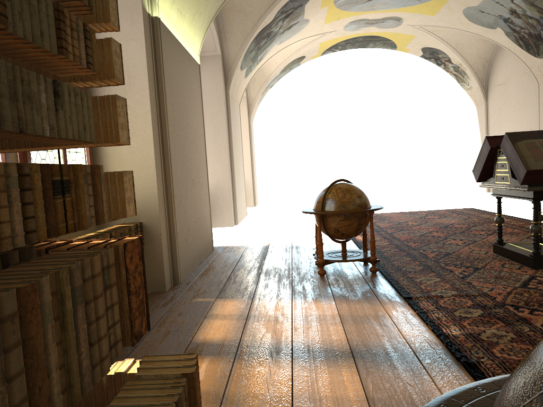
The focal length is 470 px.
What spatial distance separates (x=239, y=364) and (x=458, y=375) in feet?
5.75

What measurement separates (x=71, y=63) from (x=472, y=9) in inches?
696

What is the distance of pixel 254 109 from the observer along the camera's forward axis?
901 inches

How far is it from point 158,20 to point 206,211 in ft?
13.3

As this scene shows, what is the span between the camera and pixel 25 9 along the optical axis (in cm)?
177

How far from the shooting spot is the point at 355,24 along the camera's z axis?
19.3m

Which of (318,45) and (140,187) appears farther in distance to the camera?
(318,45)

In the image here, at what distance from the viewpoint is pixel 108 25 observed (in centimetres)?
260

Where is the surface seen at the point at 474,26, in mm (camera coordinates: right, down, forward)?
(7640, -7036, 17710)

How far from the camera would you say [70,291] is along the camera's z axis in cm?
201

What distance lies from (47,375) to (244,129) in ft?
68.5

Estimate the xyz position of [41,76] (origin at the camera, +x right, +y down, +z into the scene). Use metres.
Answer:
(-0.96, -0.57, 1.96)

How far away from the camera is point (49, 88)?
6.64 ft

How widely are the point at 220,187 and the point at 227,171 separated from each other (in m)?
0.52

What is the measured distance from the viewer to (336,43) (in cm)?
2194

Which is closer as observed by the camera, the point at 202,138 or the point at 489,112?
the point at 202,138

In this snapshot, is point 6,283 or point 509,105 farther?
point 509,105

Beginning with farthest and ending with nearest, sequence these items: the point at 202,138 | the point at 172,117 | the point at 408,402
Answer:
the point at 202,138
the point at 172,117
the point at 408,402

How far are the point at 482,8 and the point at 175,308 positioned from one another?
51.5 ft

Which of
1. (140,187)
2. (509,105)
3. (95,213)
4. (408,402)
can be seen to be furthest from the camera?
(509,105)

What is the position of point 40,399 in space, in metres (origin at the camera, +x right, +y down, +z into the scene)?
(-0.84, 0.68, 1.71)

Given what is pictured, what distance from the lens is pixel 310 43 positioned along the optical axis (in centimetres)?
2028

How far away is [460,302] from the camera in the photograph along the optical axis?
5.29 metres
